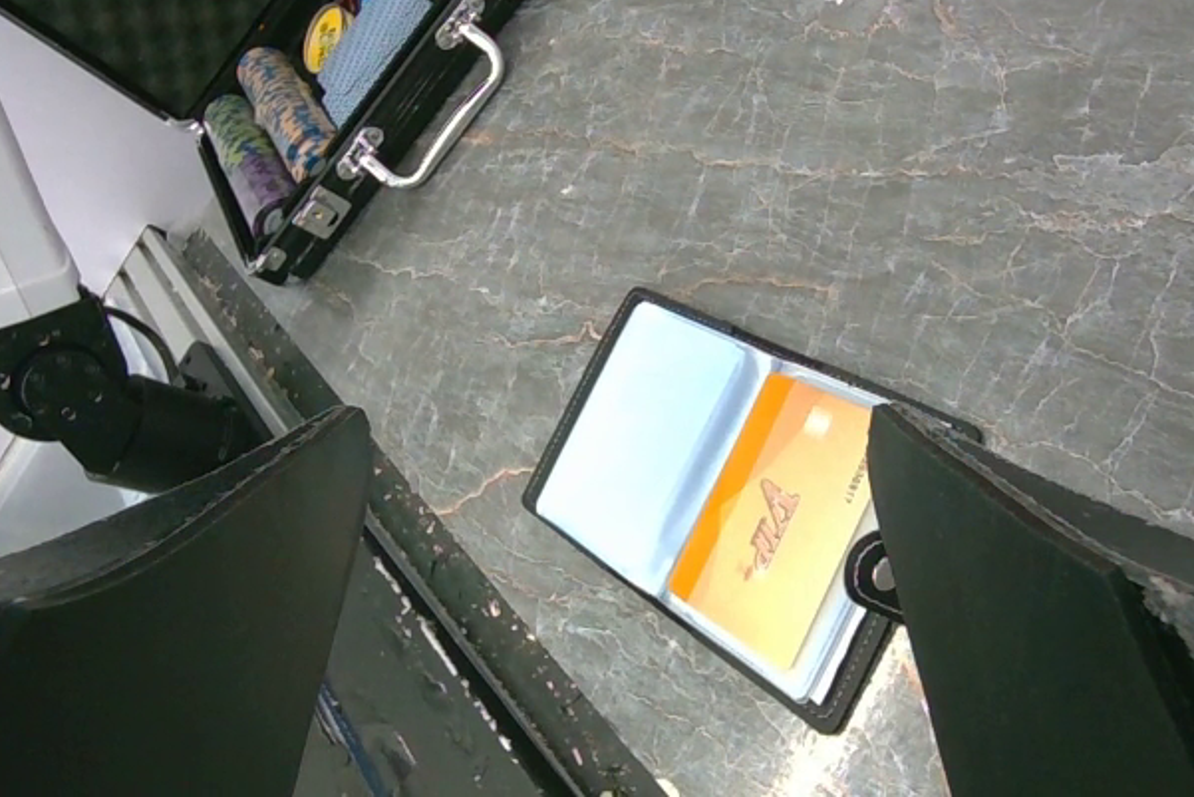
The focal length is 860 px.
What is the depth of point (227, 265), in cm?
62.4
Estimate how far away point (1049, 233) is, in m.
0.27
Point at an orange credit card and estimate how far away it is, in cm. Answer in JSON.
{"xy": [767, 547], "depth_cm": 28.3}
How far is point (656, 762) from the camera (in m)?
0.29
